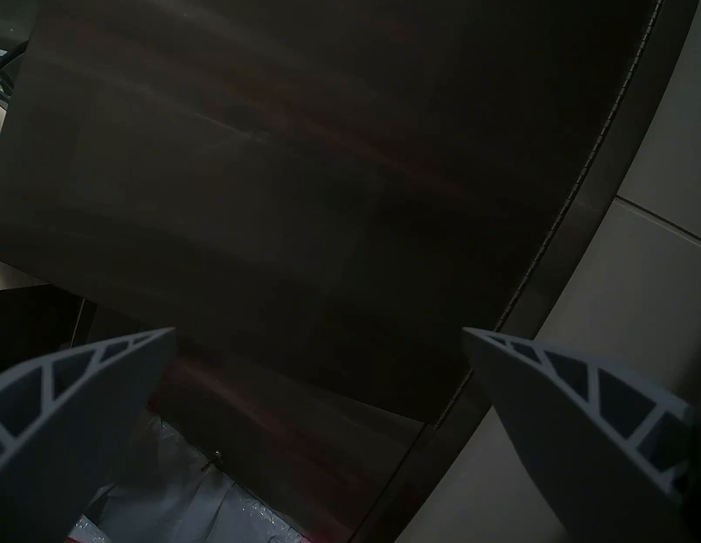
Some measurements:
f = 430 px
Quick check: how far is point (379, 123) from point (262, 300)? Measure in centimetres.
15.0
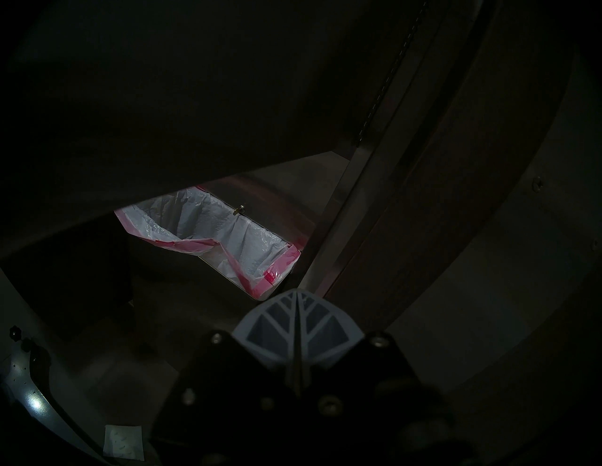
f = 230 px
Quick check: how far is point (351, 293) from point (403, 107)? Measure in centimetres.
26.9
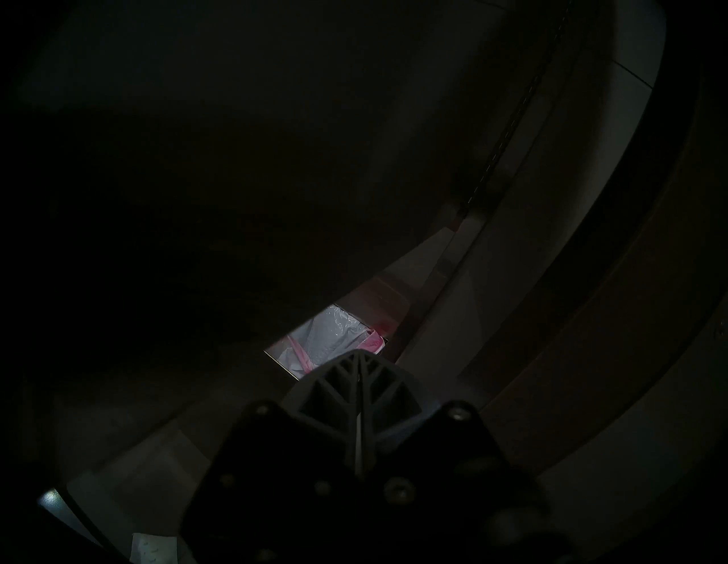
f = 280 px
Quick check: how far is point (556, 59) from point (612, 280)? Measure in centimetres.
28.3
